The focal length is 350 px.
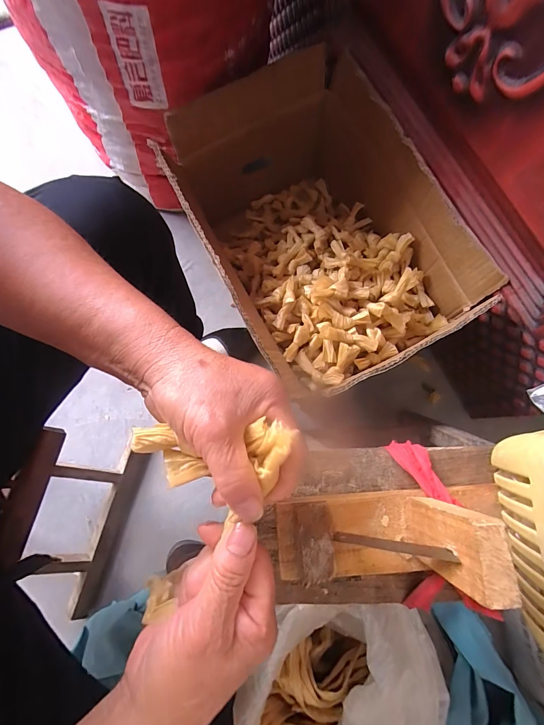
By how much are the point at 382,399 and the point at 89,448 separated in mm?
571

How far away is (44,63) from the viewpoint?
51.9cm

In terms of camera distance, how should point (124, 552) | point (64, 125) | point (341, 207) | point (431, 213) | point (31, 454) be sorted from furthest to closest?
point (64, 125) → point (341, 207) → point (124, 552) → point (431, 213) → point (31, 454)

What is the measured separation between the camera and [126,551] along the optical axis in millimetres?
628

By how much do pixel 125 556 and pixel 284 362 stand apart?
18.55 inches

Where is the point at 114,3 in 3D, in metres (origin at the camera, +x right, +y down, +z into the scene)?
(-0.169, -0.385, 0.374)

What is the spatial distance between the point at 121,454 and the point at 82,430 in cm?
10.0

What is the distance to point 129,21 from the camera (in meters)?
0.395

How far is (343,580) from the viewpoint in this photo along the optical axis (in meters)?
0.297

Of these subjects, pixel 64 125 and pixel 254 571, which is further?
pixel 64 125

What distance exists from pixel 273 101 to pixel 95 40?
240 millimetres

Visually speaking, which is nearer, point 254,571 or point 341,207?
point 254,571

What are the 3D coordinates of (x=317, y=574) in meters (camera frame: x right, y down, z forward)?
(0.035, 0.162, 0.267)

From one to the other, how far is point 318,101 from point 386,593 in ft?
2.225

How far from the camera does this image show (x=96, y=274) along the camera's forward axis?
230mm

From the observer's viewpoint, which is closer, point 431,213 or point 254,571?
point 254,571

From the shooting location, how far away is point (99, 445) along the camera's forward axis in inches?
26.08

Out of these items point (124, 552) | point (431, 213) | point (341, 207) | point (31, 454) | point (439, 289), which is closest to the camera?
point (31, 454)

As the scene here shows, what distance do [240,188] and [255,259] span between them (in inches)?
6.86

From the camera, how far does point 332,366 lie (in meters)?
0.477

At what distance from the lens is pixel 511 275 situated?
434mm

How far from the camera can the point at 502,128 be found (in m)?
0.361

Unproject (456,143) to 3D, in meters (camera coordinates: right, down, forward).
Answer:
(0.226, -0.268, 0.428)
